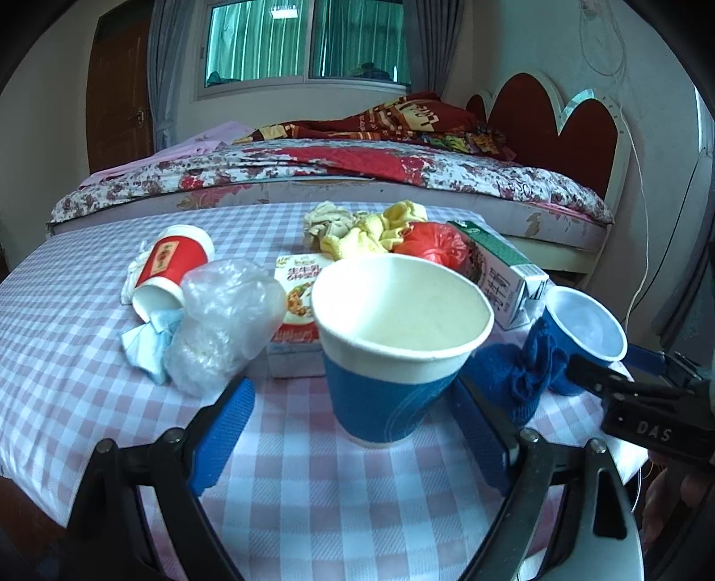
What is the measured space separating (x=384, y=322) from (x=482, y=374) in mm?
60

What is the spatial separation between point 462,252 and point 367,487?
8.32 inches

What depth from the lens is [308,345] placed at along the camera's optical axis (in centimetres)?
15.5

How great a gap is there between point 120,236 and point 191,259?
1.132 ft

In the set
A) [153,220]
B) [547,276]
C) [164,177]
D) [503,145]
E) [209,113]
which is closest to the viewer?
[547,276]

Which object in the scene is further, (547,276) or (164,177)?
(164,177)

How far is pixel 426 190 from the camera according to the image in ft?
1.770

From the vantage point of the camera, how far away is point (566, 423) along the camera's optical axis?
132 mm

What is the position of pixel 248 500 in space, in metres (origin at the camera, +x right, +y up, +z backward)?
(-0.050, -0.097, -0.103)

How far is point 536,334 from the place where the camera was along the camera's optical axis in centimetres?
12.0

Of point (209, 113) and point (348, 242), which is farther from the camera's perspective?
point (209, 113)

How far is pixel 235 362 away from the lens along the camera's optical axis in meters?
0.142

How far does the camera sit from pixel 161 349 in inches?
6.20

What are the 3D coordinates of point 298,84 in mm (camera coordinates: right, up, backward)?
(-357, 1540, -1432)

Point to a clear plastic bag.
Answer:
(224, 313)

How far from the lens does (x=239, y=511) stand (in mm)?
98

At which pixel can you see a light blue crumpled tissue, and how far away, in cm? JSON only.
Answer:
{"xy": [148, 344], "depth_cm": 15.3}

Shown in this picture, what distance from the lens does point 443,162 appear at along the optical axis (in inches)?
22.01

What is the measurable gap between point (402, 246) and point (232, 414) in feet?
0.643

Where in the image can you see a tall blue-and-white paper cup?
[393,344]

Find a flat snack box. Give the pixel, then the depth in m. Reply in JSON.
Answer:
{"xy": [300, 309], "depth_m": 0.179}
